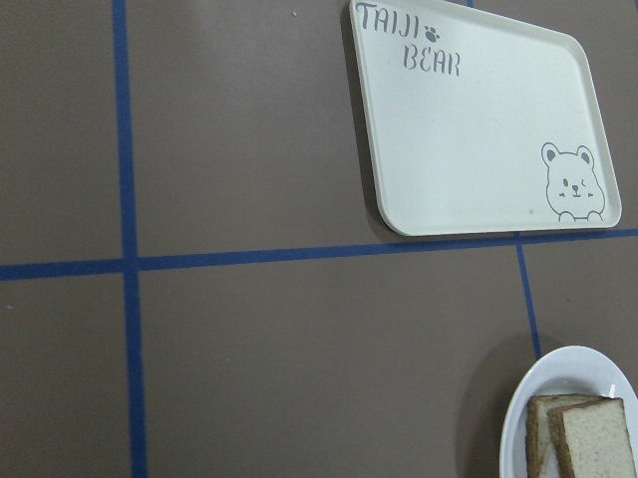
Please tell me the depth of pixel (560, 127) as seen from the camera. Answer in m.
That's 0.592m.
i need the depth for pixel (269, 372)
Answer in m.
The camera is 0.359m from pixel (269, 372).
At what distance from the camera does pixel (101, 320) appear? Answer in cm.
31.2cm from the camera.
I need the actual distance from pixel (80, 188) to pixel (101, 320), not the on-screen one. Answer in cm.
Close to 9.2cm.
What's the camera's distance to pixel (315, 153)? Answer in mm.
Its depth is about 416mm.
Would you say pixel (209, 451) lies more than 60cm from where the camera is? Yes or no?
No
